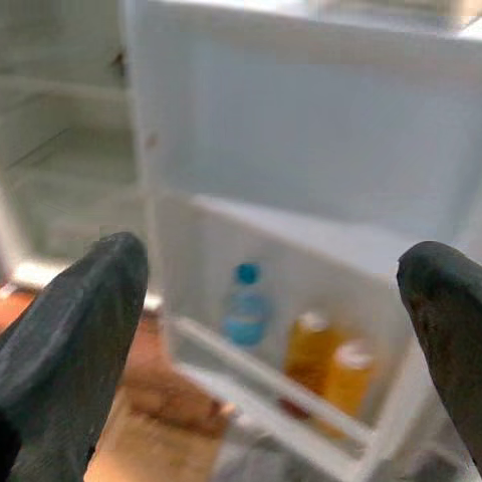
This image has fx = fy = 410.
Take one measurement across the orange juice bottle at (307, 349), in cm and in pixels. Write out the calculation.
True size ≈ 5.7 cm
Edges: (289, 342), (329, 358)
Apparent size = √((329 − 289)² + (358 − 342)²) = 43 px
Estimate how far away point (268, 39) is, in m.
0.34
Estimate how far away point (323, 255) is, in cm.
38.7
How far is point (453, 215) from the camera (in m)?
0.34
